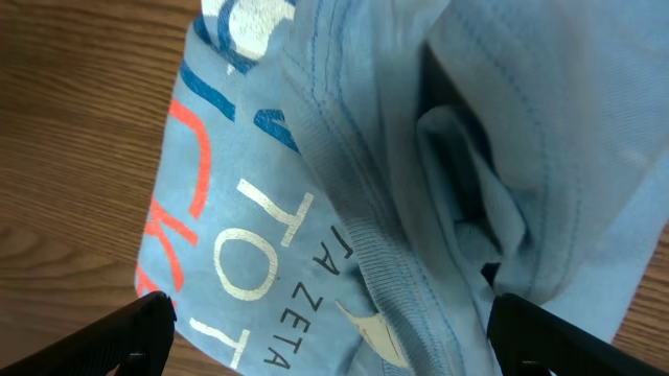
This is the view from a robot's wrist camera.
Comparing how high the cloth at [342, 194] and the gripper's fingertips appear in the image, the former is higher.
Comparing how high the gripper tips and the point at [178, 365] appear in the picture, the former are higher.
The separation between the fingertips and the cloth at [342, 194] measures 0.04 metres.
